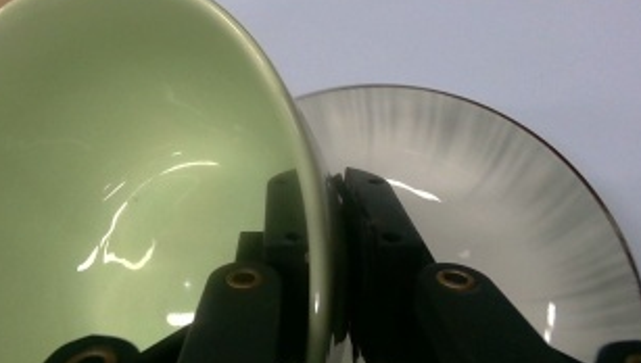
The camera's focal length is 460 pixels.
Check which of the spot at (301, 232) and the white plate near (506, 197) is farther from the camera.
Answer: The white plate near (506, 197)
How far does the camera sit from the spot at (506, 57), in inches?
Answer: Around 9.2 inches
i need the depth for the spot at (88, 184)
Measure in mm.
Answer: Around 170 millimetres
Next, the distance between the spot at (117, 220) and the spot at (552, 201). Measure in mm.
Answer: Around 160 millimetres
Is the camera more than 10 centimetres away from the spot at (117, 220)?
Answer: Yes
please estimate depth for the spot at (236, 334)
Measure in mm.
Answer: Around 59 millimetres
